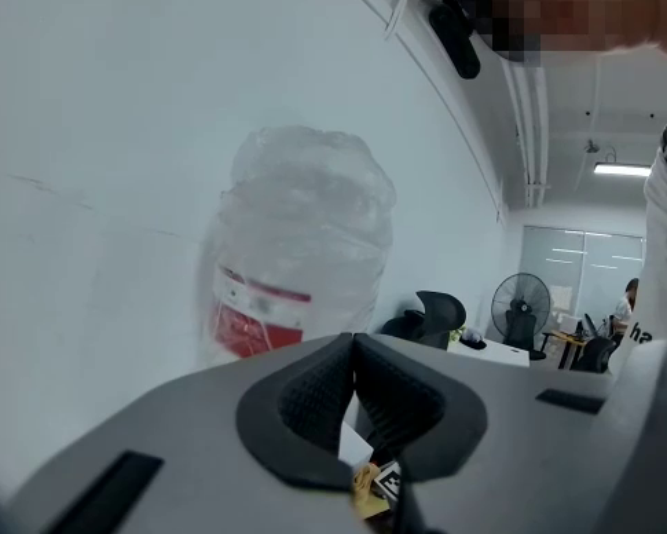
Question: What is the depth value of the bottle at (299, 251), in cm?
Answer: Roughly 20.7 centimetres.

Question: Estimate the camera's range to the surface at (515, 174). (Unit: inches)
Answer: I'd estimate 89.8 inches.

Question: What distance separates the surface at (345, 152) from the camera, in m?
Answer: Around 0.212 metres.

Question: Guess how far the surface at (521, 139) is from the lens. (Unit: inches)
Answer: I'd estimate 51.1 inches.

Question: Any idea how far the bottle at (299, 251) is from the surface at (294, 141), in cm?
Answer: ~12.2 centimetres

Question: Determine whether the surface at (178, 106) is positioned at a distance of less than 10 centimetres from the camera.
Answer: no

